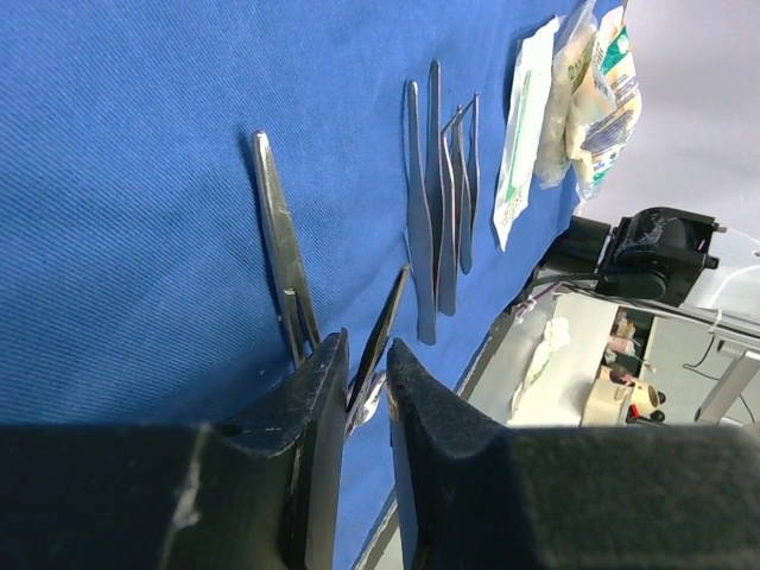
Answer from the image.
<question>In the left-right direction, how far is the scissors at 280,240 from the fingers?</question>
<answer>2.1 centimeters to the left</answer>
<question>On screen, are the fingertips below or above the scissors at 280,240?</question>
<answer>below</answer>
